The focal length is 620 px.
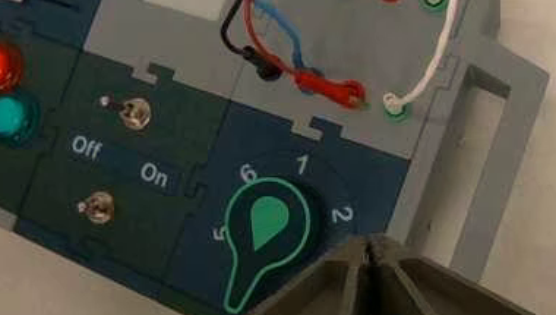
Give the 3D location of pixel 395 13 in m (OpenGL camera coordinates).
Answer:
(0.059, 0.071, -0.305)

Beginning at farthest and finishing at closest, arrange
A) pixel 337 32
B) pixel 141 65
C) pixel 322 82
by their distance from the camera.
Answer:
pixel 141 65, pixel 337 32, pixel 322 82

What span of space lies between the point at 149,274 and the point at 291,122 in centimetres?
10.9

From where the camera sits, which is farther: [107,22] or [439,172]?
[107,22]

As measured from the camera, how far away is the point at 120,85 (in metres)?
0.36

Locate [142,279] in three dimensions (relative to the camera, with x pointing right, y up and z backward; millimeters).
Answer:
(-70, -64, -334)

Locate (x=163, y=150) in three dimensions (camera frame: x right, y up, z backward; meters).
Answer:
(-0.061, 0.004, -0.340)

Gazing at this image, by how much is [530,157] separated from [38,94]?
28.9 cm

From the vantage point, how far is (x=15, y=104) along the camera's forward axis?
14.48 inches

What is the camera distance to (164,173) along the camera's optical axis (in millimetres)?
338

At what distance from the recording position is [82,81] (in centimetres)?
36.5

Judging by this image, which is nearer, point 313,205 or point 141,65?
point 313,205

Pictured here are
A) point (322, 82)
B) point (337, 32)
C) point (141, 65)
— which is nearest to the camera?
point (322, 82)

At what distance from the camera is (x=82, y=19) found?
37.1 centimetres

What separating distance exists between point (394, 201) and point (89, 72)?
190 mm

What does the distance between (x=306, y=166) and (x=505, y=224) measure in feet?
0.42

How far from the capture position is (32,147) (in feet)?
1.22

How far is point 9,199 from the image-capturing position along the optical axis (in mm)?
371

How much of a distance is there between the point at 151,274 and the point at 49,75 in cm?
13.4

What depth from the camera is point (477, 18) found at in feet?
0.95

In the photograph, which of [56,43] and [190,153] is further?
[56,43]

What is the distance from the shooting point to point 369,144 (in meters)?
0.30

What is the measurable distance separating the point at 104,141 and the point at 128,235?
0.05 metres
